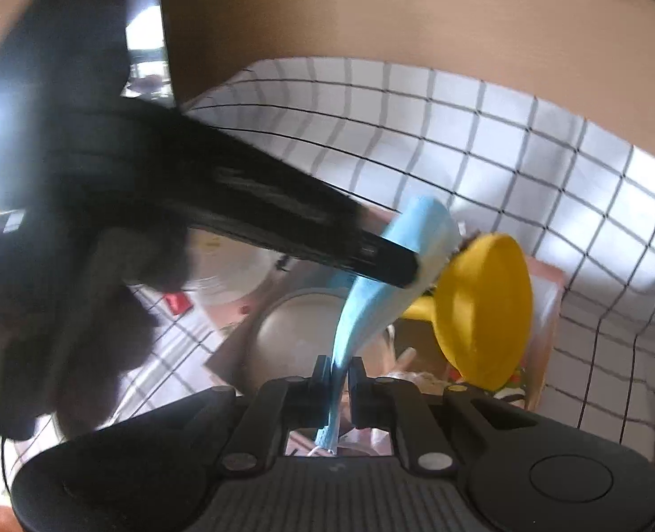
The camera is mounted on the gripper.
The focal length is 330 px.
1. need distance the spot at (260, 83) to the spot at (393, 52)
I need it in millimeters. A rough figure will do.
It comes to 182 mm.
2. Roughly how far is the spot at (193, 92) from the spot at (216, 314) in the actual scene? I need it in millimeters. A rough figure will do.
They're about 341 mm apart.
3. Which one is farther, camera-wise: the spot at (216, 314) or the spot at (510, 358)?
It would be the spot at (216, 314).
4. Depth-wise, the spot at (393, 52) or the spot at (193, 92): which comes first?
Should be the spot at (393, 52).
5. In this picture, how far from the camera is the spot at (260, 83)? I need it in millimeters. A rough figure will do.
Somewhere near 368 mm.
6. For the spot at (450, 143) and the spot at (462, 410), whose distance to the camera is larger?
It would be the spot at (450, 143).
